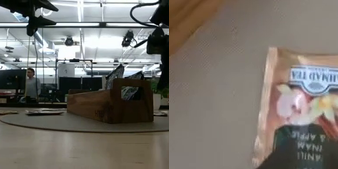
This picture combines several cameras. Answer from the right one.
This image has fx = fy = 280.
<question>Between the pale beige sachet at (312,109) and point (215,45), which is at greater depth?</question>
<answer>Point (215,45).</answer>
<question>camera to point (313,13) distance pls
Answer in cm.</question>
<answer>18.4 centimetres.</answer>
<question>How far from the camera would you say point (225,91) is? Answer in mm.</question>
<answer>188 millimetres.</answer>
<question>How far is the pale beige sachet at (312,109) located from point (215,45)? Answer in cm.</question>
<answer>7.8 centimetres.</answer>
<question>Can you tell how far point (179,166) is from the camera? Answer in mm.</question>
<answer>186 millimetres.</answer>
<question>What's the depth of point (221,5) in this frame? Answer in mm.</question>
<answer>202 millimetres.</answer>
